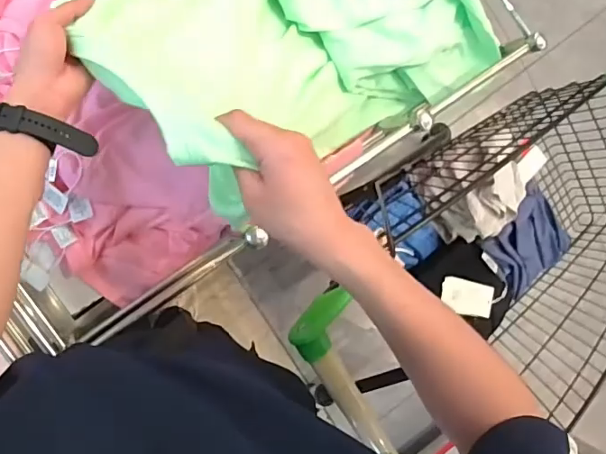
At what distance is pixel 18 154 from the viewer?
0.379m

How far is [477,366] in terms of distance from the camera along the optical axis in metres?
0.392

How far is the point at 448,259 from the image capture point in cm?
111.1

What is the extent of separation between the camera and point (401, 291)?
0.407 m

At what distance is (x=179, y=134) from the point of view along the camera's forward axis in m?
0.406

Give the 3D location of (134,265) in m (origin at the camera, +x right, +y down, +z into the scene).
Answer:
(-0.202, 0.045, 0.646)

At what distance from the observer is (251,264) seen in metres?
1.776

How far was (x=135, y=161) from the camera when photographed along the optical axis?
2.001 ft

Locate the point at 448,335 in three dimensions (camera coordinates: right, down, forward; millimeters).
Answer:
(111, 77, 400)

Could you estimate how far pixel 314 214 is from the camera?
40.1 cm

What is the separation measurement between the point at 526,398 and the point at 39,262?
1.821 feet

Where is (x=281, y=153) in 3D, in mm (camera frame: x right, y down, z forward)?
(-15, -53, 398)

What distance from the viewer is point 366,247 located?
42.0cm
